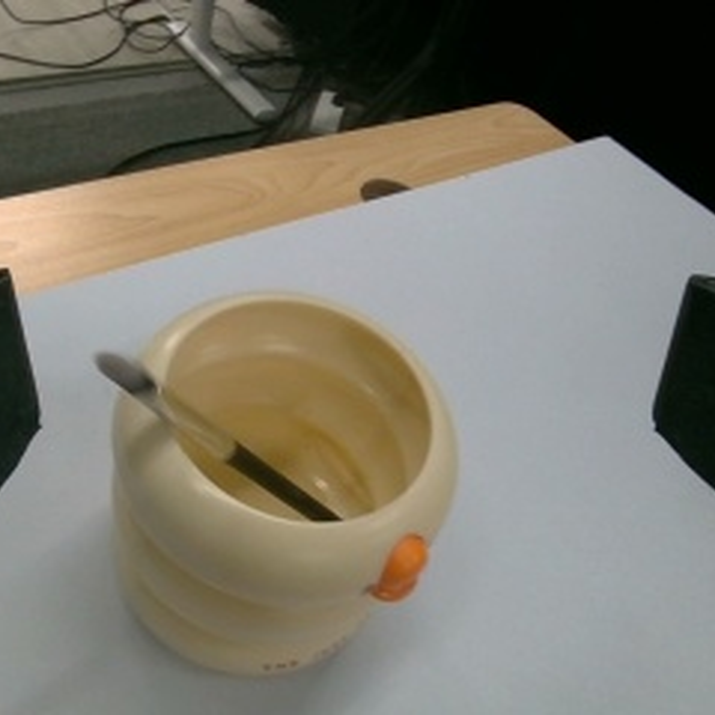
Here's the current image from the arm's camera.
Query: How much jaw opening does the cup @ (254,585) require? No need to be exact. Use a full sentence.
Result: Side to side, the width of the cup @ (254,585) is about 10 cm.
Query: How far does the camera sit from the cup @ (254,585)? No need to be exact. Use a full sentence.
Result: Along the camera's viewing axis, the cup @ (254,585) is 16 cm out.
